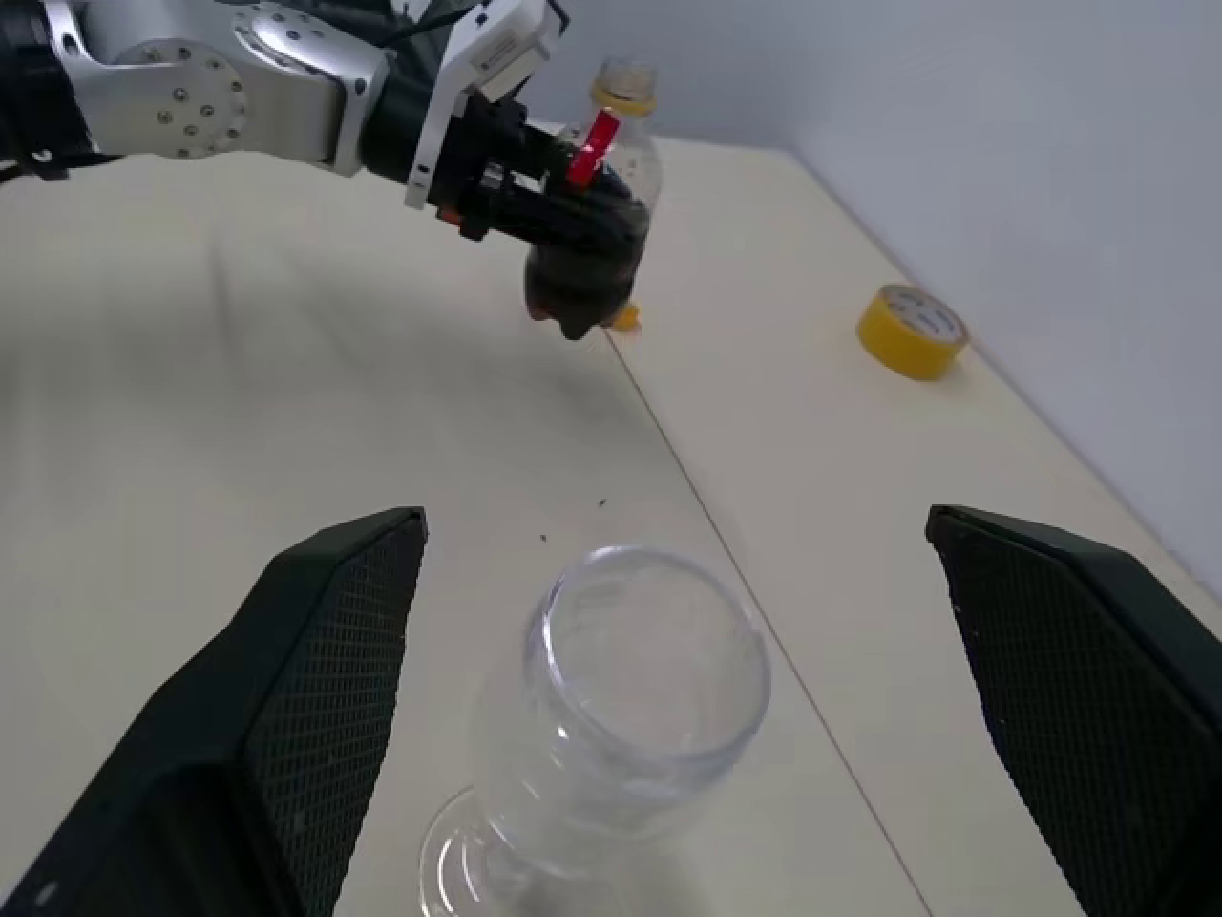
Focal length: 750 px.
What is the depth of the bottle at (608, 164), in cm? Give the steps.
Physical size ≈ 15.2 cm
Edges: (566, 335), (634, 59)
Size in the image = √((634 - 566)² + (335 - 59)²) = 284 px
Depth = focal length × physical size / size in the image = 750 × 15.2 / 284 = 40.1 cm
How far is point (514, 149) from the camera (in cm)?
36.6
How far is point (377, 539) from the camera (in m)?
0.09
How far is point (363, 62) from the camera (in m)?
0.35
